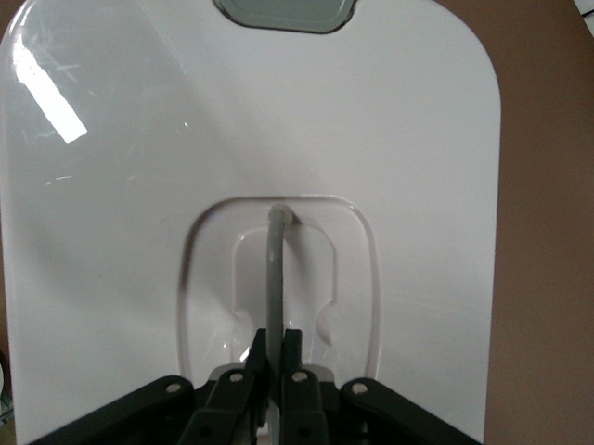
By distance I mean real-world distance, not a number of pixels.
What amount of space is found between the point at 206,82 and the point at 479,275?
0.156m

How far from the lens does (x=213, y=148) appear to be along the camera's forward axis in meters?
0.154

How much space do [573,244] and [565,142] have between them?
5.24 inches

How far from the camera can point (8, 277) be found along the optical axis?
5.46 inches

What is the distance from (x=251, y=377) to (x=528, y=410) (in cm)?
56.7

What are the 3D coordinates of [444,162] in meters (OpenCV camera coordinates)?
(0.069, -0.030, 0.171)

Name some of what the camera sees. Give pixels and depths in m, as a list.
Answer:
- white lid [139,184]: 0.149 m

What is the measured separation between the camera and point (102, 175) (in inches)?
5.71

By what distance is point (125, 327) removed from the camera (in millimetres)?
154

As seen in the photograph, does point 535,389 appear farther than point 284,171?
Yes

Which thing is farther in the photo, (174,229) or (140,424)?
(174,229)

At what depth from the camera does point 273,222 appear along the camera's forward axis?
5.91 inches

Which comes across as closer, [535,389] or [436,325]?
[436,325]

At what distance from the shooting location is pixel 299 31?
0.500ft

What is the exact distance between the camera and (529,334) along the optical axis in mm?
493

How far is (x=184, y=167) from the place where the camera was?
153mm

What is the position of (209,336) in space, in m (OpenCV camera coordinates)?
(-0.040, 0.049, 0.160)

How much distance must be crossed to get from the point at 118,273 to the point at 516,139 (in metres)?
0.479
